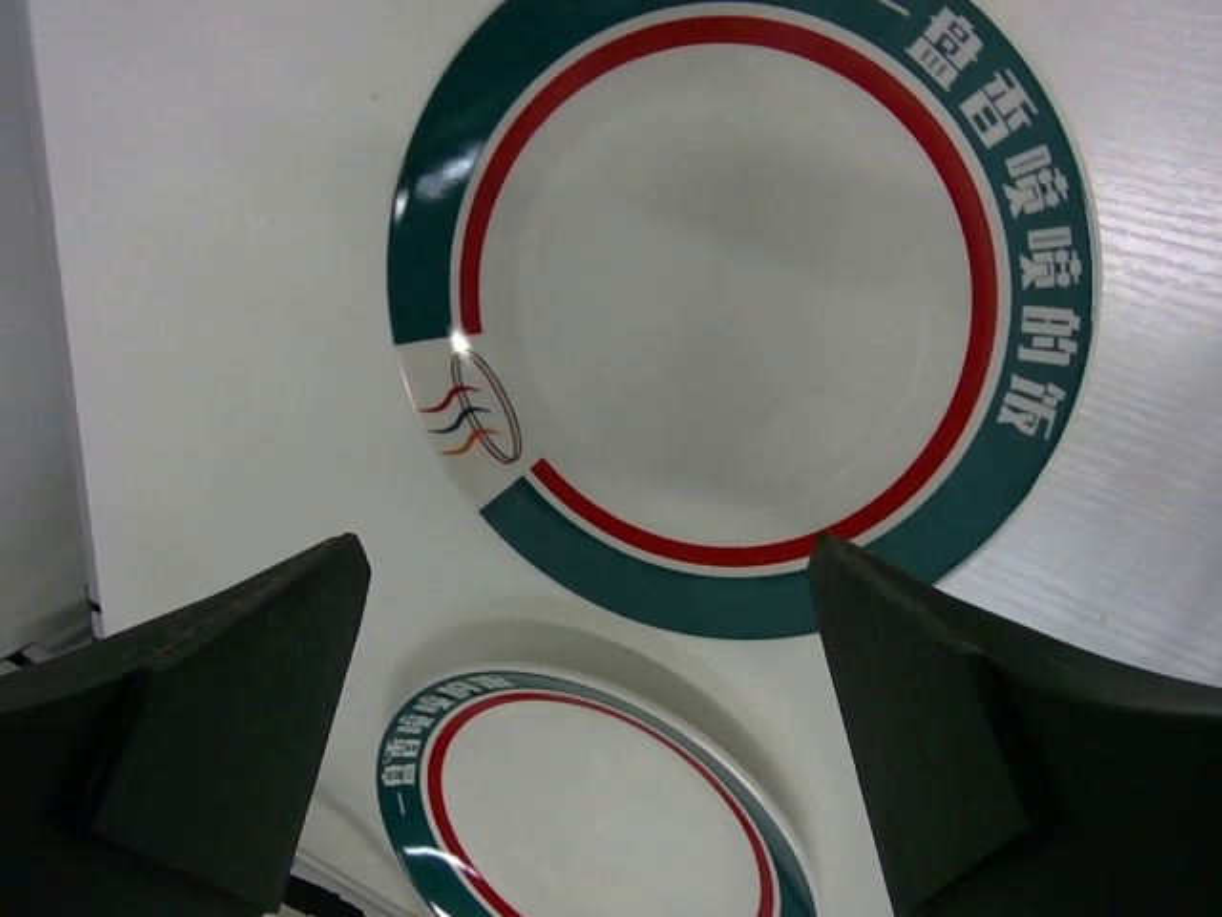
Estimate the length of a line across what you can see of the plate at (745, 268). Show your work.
Actual size ~ 19.8 cm
Edge pixels: (392, 319), (1093, 319)
Apparent size = 1093 - 392 = 701 px
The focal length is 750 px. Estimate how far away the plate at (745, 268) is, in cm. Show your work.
Depth = focal length * actual size / apparent size = 750 * 19.8 / 701 = 21.2 cm
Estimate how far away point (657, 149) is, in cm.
21.1
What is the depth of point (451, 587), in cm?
30.4
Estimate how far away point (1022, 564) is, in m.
0.216
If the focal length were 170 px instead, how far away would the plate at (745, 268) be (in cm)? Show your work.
Depth = focal length * actual size / apparent size = 170 * 19.8 / 701 = 4.8 cm
